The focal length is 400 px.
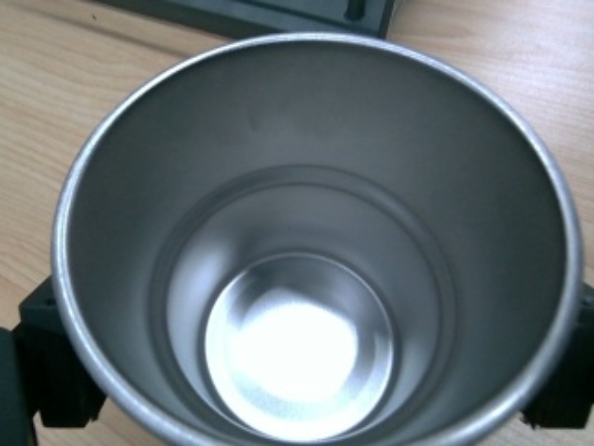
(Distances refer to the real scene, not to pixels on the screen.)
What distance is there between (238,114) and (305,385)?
0.216 feet

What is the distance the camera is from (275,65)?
0.224 feet

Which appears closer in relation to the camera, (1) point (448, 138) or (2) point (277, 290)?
(1) point (448, 138)

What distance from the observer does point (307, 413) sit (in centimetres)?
9.6

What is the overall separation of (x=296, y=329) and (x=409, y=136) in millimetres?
60

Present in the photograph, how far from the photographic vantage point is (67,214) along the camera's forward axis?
0.053 m

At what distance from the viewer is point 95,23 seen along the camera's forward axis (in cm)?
22.7

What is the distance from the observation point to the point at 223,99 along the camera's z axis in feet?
0.230

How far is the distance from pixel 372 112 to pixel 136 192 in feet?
0.142

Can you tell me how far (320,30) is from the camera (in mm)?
196

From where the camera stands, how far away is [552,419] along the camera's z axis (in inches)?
2.75

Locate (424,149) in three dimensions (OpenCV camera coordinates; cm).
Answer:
(2.2, -1.3, 7.1)

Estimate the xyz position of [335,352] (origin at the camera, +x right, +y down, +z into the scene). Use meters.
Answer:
(0.009, 0.033, 0.103)

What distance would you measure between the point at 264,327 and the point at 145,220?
50mm

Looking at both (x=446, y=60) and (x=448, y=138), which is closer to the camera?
(x=448, y=138)

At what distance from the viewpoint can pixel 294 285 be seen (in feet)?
0.370

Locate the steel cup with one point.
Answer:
(314, 251)
